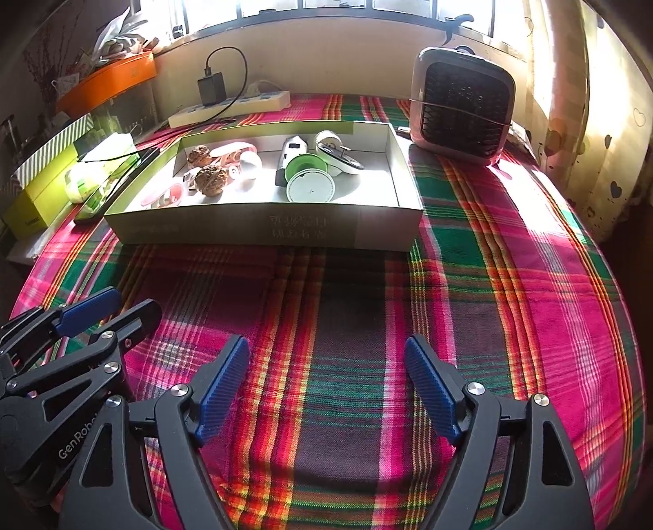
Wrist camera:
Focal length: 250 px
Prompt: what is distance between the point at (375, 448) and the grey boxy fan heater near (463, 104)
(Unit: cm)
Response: 29.8 centimetres

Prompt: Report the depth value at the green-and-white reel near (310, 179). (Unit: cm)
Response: 16.5 centimetres

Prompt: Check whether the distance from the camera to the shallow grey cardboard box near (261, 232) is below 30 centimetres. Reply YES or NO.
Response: YES

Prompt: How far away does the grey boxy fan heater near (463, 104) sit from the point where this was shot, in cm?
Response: 18.7 centimetres

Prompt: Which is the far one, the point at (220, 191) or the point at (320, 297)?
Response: the point at (220, 191)

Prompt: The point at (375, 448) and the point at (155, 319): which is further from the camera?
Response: the point at (155, 319)

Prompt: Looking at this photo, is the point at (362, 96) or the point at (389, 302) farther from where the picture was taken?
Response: the point at (362, 96)

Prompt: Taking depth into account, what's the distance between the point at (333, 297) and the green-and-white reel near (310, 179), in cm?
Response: 8.3 centimetres

